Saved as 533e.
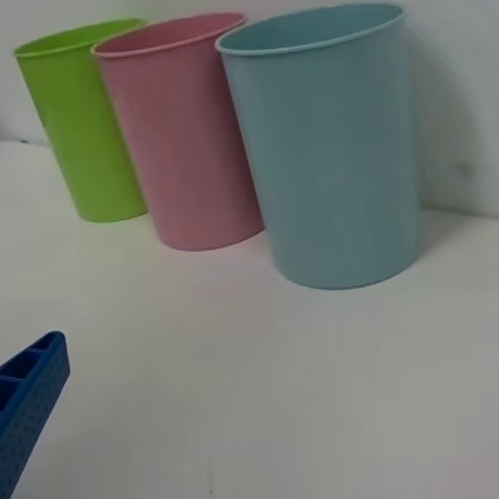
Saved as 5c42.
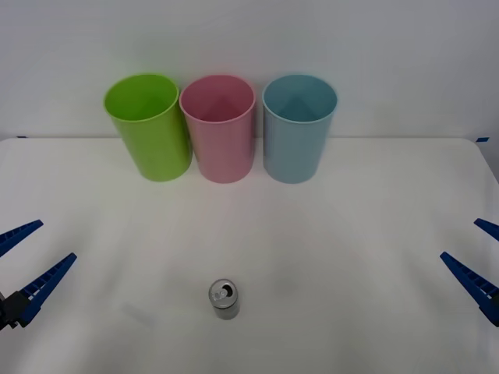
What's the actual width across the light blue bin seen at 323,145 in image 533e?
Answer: My estimate is 14.3 cm.
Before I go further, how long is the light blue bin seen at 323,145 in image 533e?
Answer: 26.7 cm end to end.
